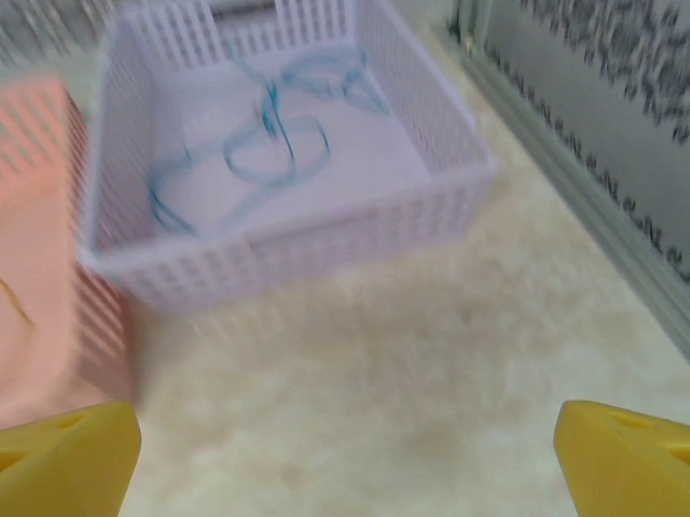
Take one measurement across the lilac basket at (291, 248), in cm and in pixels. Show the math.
True size ≈ 26.5 cm
Edge pixels: (90, 155), (491, 155)
Size in the image = 491 - 90 = 401 px
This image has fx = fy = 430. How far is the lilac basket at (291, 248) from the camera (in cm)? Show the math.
Depth = focal length · true size / size in the image = 430 · 26.5 / 401 = 28.4 cm
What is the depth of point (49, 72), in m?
0.49
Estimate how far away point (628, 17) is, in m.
0.33
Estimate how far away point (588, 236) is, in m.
0.32
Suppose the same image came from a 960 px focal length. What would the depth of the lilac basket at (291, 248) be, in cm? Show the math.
Depth = focal length · true size / size in the image = 960 · 26.5 / 401 = 63.4 cm
